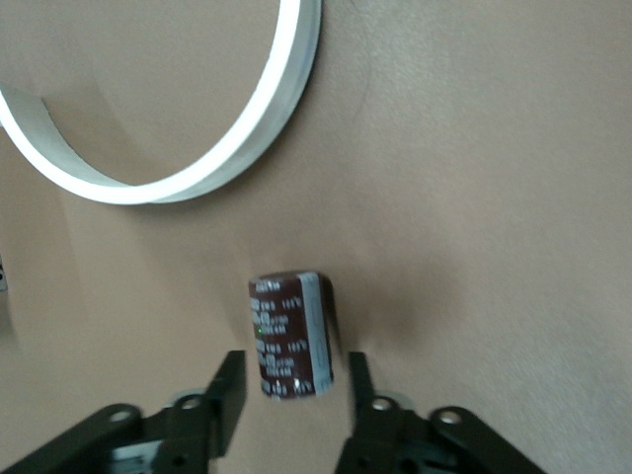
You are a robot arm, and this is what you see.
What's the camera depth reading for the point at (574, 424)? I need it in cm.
Estimated at 14.6 centimetres.
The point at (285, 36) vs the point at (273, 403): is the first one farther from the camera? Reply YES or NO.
NO
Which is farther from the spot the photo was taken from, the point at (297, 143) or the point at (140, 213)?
The point at (140, 213) is further away.
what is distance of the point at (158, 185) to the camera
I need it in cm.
15.7 centimetres from the camera.
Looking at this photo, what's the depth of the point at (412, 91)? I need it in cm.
It's roughly 14.9 centimetres from the lens.
